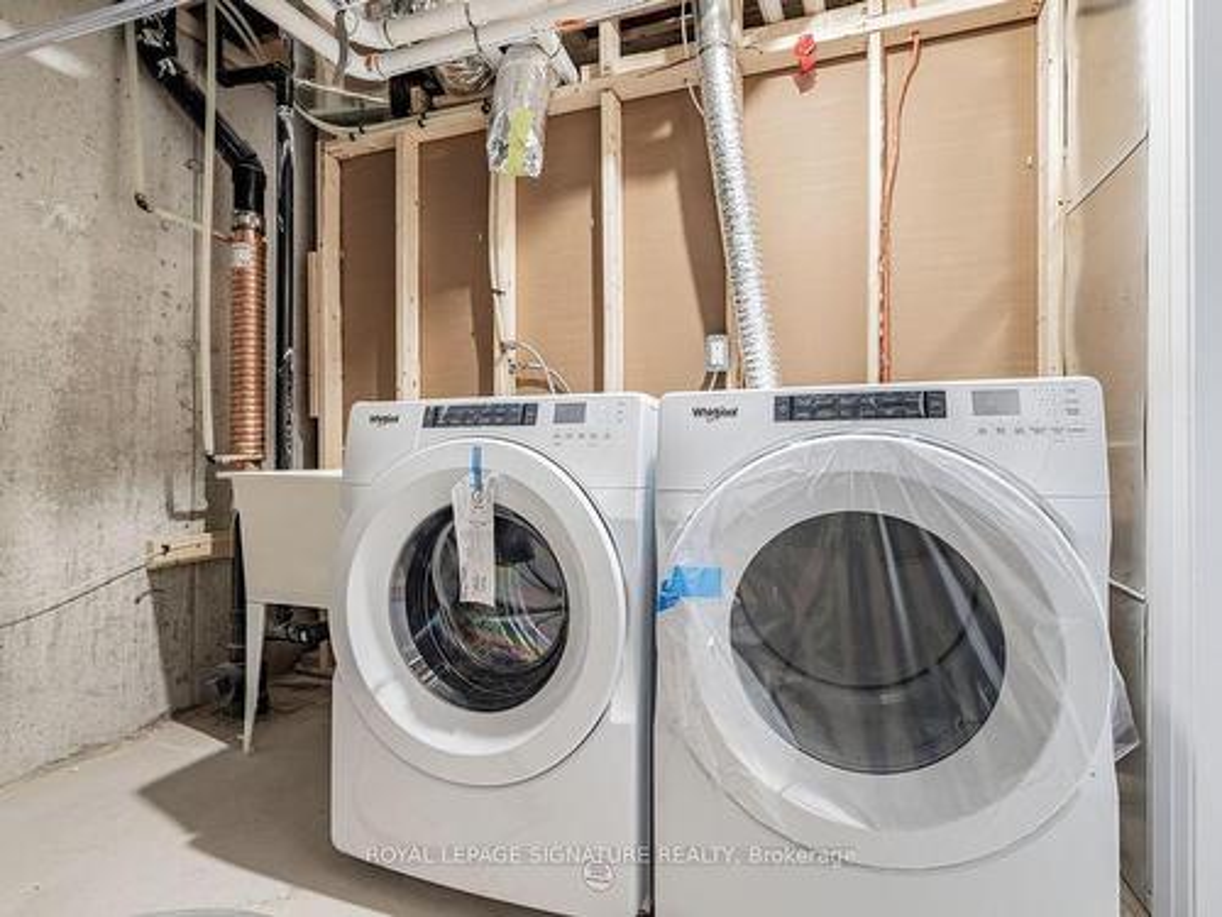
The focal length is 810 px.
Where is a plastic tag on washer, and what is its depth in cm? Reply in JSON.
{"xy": [475, 531], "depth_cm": 134.9}
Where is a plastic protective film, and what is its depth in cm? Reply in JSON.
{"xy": [883, 637], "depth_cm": 123.4}
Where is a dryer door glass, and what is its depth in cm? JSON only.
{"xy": [868, 641], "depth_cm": 124.1}
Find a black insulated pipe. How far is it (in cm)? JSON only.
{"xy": [194, 106], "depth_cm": 215.2}
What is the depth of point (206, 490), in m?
2.225
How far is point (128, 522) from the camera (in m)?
2.005
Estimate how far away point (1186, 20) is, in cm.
121.4
